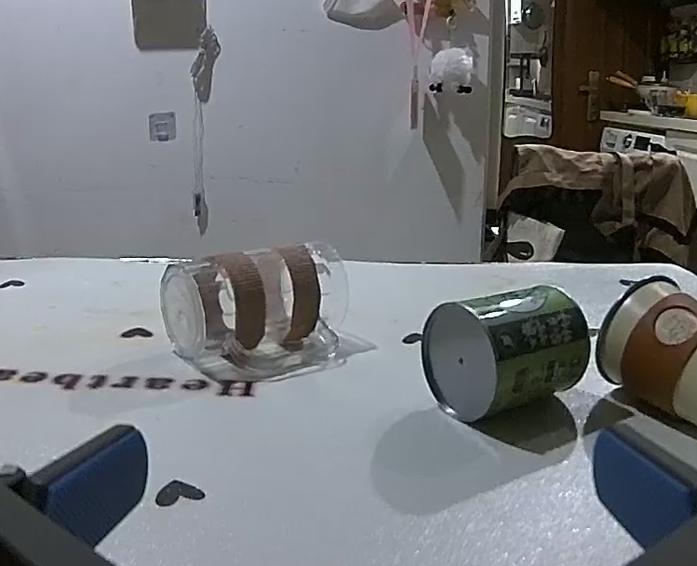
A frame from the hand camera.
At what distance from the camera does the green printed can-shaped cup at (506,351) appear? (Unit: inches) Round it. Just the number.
15
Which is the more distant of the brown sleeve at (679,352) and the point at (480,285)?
point at (480,285)
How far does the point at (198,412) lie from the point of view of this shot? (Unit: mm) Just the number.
420
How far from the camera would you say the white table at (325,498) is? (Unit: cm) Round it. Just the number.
33
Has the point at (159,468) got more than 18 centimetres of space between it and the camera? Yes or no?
Yes
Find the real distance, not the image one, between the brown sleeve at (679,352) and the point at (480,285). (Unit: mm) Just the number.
342
